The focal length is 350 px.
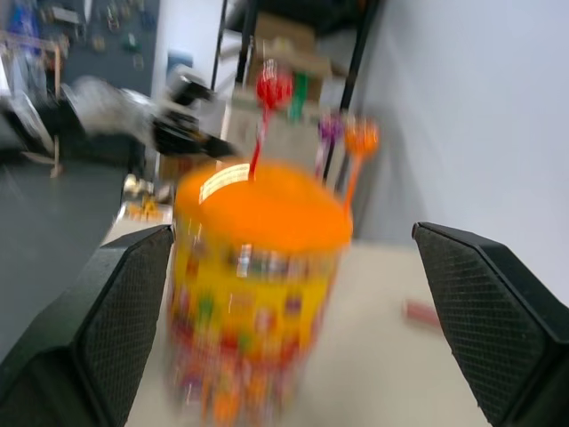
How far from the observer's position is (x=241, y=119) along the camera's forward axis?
1124 mm

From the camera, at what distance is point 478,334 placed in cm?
7.3

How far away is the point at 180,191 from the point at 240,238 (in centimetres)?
6.5

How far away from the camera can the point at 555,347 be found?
56 millimetres

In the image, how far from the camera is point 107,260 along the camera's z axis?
0.240ft

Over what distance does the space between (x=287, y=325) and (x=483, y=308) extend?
215 millimetres

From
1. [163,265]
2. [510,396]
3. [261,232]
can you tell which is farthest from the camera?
[261,232]

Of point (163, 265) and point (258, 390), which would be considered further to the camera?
point (258, 390)

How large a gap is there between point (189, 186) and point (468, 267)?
0.22 m

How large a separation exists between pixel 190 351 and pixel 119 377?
0.23m

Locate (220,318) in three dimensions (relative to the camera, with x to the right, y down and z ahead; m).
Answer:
(-0.044, 0.078, 0.261)

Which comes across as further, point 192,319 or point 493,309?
point 192,319

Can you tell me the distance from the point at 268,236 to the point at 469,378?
0.570 feet

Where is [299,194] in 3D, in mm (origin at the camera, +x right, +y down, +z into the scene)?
(15, -15, 269)

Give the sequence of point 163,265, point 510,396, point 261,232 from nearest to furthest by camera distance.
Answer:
1. point 510,396
2. point 163,265
3. point 261,232

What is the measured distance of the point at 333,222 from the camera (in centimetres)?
26.4

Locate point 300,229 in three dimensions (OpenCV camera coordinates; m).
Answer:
(0.014, 0.011, 0.248)

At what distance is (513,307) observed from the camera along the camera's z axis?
6.4 centimetres

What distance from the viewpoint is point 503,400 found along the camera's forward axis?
0.07 m

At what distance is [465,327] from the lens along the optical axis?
0.255 ft

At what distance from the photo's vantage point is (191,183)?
27.0 cm

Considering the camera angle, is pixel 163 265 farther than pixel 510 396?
Yes
